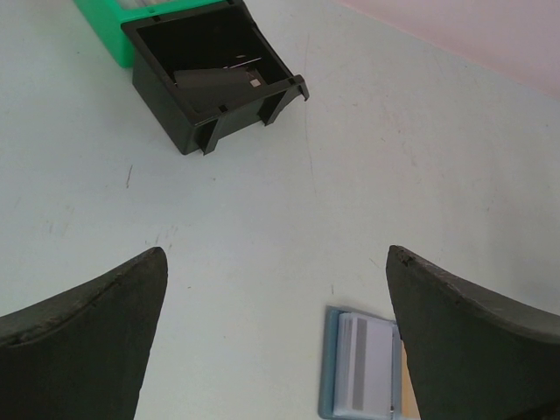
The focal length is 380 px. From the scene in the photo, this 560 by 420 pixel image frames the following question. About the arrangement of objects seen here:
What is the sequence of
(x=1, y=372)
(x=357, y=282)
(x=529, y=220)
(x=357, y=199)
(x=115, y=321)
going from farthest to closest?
(x=529, y=220) → (x=357, y=199) → (x=357, y=282) → (x=115, y=321) → (x=1, y=372)

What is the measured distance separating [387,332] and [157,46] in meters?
0.375

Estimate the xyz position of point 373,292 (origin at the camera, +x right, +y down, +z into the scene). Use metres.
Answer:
(0.105, 0.094, 0.425)

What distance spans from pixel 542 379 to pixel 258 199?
0.361 meters

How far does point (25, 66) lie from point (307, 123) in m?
0.311

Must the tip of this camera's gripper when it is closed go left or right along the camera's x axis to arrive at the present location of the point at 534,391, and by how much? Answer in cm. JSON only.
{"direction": "right", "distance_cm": 4.5}

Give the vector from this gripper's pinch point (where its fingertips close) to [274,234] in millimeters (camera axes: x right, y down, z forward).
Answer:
(-5, 8, 256)

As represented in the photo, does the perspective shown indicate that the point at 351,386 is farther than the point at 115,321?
Yes

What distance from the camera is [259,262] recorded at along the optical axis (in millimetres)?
387

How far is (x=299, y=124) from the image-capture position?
47.6 cm

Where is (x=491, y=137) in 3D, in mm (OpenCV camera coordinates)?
(352, -120, 623)

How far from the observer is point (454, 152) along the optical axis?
0.572 meters

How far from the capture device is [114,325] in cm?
10.1

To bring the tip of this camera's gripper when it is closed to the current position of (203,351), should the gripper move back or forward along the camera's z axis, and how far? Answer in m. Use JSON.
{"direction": "forward", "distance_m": 0.186}

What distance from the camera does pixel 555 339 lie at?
6.0cm

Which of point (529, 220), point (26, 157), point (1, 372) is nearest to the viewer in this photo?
point (1, 372)

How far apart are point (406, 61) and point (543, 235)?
349 millimetres

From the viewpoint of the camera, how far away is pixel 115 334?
0.335ft

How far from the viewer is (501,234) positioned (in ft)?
1.781

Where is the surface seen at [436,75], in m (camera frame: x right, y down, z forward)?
(0.263, -0.226, 0.630)

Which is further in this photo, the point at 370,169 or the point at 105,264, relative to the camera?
the point at 370,169

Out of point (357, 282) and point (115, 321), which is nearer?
point (115, 321)

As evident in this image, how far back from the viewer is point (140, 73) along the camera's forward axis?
14.48 inches

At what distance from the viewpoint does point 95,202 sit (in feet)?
1.143

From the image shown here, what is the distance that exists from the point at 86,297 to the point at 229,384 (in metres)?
0.274

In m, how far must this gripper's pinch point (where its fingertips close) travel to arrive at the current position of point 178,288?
0.225

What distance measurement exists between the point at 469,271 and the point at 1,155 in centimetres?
53.8
